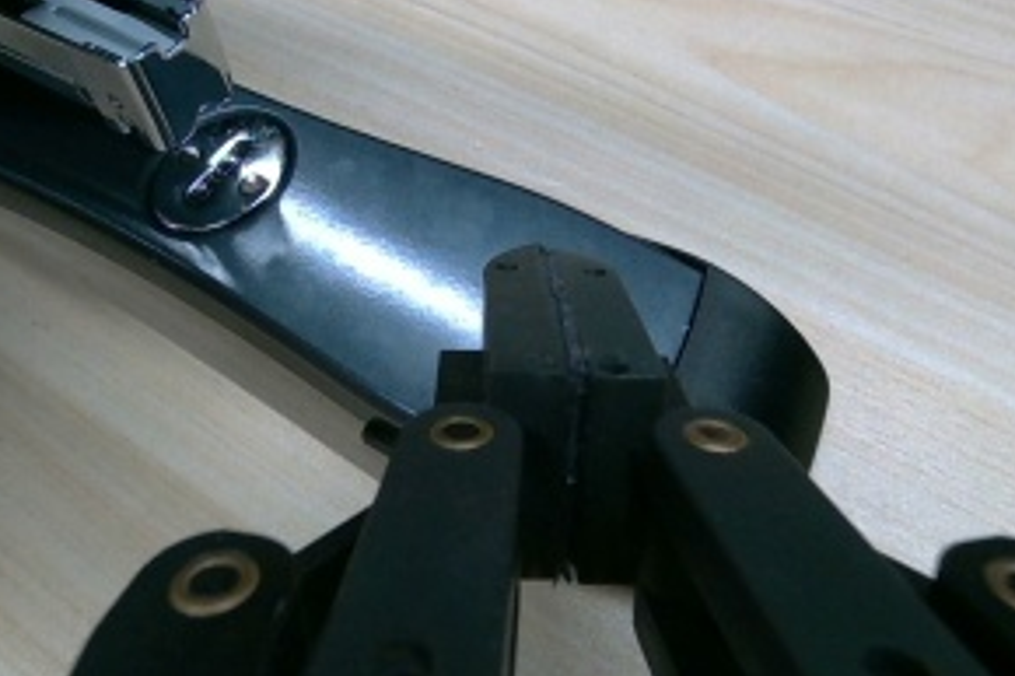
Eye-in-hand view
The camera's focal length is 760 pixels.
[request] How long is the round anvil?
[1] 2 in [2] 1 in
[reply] 2
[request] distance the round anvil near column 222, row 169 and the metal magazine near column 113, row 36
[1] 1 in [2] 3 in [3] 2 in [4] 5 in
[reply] 1
